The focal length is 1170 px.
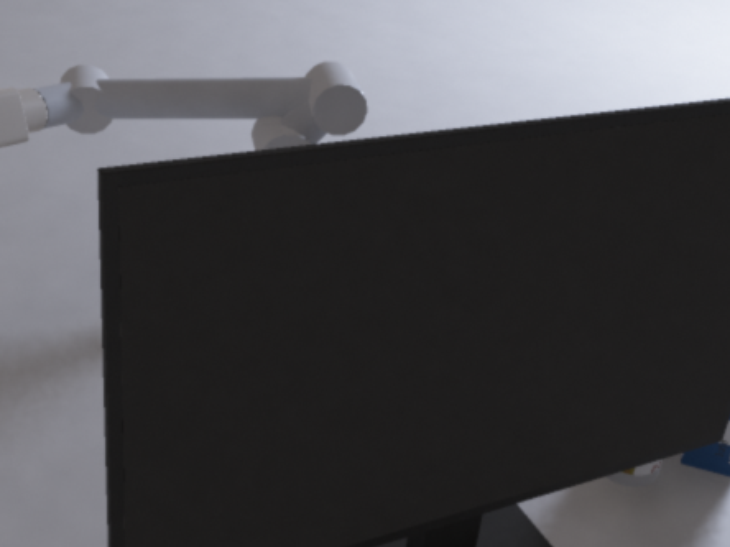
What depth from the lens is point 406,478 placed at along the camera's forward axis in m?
0.882

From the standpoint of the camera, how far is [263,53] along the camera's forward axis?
78.27 inches

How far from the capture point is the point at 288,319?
0.748 metres

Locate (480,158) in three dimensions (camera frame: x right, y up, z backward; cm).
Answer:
(7.5, 7.4, -75.1)

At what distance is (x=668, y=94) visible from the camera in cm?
203.7

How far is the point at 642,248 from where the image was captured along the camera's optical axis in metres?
0.870

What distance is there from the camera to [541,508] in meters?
1.085

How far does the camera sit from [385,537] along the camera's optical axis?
0.908 metres

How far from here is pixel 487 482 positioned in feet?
3.053

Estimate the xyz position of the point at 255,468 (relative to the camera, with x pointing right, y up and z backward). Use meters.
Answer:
(-0.075, -0.134, -0.804)

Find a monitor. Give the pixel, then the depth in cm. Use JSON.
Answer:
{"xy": [428, 357], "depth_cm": 82.4}
